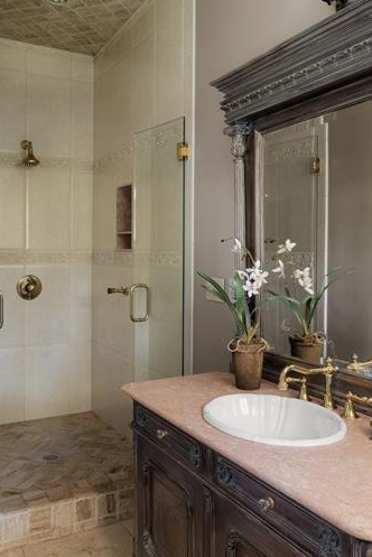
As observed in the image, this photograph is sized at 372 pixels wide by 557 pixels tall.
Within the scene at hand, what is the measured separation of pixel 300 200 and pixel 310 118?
0.92ft

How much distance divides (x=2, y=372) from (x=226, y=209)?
216cm

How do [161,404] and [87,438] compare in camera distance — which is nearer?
[161,404]

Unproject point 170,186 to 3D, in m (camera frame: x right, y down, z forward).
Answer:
(-0.08, -0.48, 2.66)

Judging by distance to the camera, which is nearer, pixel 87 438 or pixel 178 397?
pixel 178 397

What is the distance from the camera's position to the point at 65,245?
372cm

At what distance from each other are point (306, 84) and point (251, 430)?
3.73 feet

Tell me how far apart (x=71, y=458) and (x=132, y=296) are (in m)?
0.97

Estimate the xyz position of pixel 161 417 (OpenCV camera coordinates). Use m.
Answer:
(-0.08, 0.44, 1.62)

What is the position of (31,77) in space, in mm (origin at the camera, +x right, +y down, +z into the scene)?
(-1086, -1415, 3537)

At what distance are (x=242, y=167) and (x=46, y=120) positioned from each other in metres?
2.10

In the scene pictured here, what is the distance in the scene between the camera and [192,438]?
151 centimetres

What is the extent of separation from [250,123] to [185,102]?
69cm

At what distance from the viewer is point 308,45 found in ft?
5.20

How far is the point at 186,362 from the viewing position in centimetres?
256

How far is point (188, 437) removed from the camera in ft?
5.03

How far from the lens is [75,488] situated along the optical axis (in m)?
2.57

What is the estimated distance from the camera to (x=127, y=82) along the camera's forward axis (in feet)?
10.5

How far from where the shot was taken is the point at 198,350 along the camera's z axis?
249cm

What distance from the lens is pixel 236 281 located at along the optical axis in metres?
1.88

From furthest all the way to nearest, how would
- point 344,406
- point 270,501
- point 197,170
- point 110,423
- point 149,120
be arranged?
point 110,423 > point 149,120 > point 197,170 > point 344,406 > point 270,501

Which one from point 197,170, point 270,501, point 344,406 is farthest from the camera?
point 197,170

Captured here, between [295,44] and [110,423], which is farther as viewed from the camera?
[110,423]
